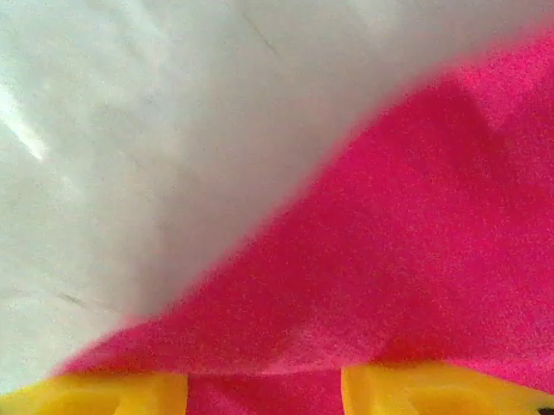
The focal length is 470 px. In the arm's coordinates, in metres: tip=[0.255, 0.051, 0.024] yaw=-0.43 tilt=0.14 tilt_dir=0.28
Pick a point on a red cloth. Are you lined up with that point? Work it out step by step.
Red cloth: at (458, 232)
Spot straight below the gripper: (263, 363)
Error right in the image ≈ 0.036 m
Error up in the image ≈ 0.027 m
Image right, in the arm's axes = (cos(yaw), sin(yaw)) = (cos(-0.43), sin(-0.43)) = (0.909, -0.417)
Image up, in the arm's axes = (-sin(yaw), cos(yaw)) = (0.417, 0.909)
Move = error right × image right + error up × image up = 0.036 × (0.909, -0.417) + 0.027 × (0.417, 0.909) = (0.044, 0.010) m
Goal = tip + move = (0.255, 0.051) + (0.044, 0.010) = (0.299, 0.061) m
Length of the move = √(0.044² + 0.010²) = 0.045 m
Lined up (within 0.02 m)? 0.045 ≥ 0.02, so no
